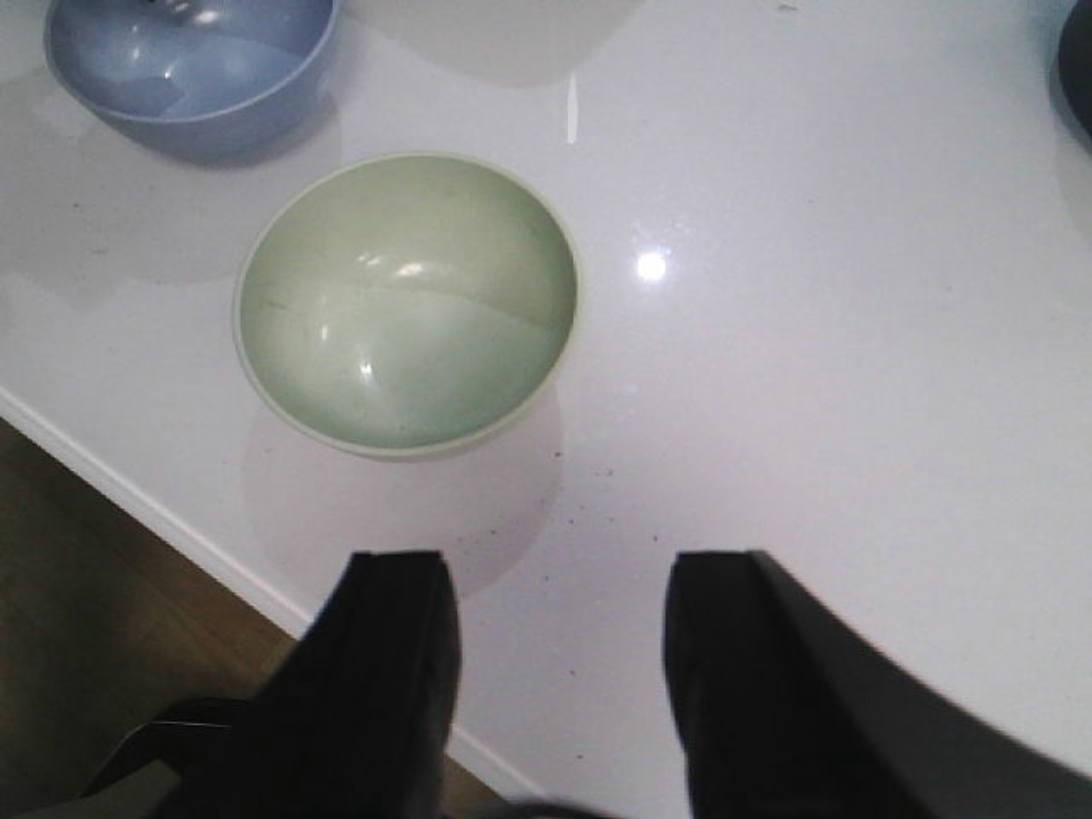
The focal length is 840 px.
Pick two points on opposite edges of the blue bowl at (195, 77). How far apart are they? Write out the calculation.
Actual size ~ 11.6 cm
Endpoints: (58, 80), (326, 80)
Apparent size = 326 - 58 = 268 px
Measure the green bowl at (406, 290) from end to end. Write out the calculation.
Actual size ~ 12.7 cm
Endpoints: (236, 305), (575, 305)
Apparent size = 575 - 236 = 339 px
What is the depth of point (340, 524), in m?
0.345
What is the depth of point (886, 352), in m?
0.374
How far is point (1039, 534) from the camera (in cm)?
34.0
